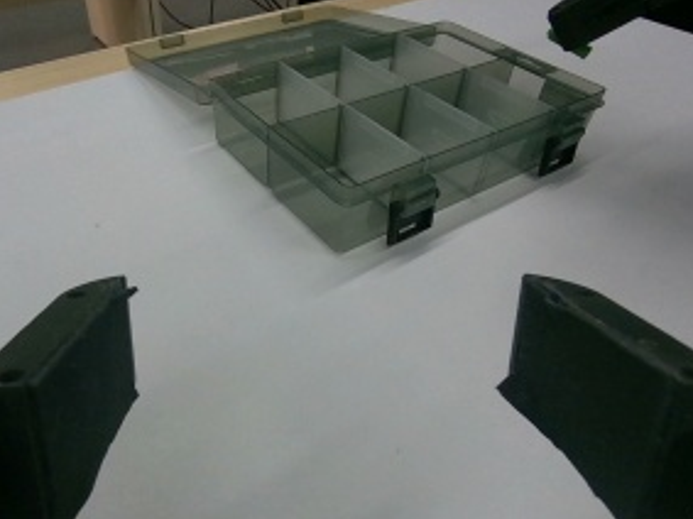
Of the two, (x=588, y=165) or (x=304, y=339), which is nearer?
(x=304, y=339)

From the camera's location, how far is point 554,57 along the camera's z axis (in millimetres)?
473

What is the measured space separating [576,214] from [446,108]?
9.3 cm

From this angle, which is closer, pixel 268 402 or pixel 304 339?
pixel 268 402

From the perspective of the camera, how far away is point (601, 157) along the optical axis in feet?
1.179

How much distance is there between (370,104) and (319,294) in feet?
0.398

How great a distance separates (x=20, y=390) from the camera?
6.0 cm

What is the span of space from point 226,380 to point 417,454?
2.97 inches

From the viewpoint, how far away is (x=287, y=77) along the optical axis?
1.036ft

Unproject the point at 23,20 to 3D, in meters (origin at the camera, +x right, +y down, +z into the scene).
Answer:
(-1.363, -1.014, 2.091)

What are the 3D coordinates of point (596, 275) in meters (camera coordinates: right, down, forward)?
(0.121, 0.008, 0.275)

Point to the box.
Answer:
(400, 135)

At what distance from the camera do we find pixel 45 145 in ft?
0.995

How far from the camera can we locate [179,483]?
0.557 ft

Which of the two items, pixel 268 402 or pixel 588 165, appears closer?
pixel 268 402

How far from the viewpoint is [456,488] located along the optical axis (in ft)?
0.603

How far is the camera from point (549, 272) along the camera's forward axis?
27.2 centimetres

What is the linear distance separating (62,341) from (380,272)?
0.194 metres
